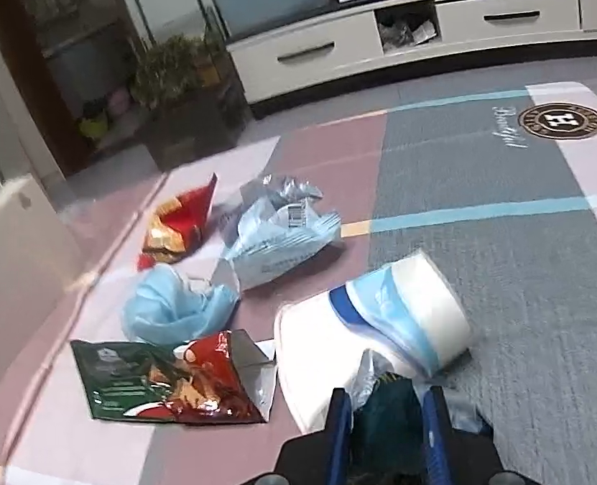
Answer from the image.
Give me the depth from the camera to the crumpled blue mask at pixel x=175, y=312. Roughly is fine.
24 cm
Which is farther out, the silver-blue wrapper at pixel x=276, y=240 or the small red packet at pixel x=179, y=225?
The small red packet
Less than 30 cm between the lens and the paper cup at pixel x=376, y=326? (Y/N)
Y
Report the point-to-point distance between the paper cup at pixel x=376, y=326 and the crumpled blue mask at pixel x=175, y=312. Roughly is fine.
12 cm
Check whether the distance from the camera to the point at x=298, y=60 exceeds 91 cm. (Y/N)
Y
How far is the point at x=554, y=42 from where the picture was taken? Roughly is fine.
149 cm
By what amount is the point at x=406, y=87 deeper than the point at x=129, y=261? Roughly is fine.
125 cm
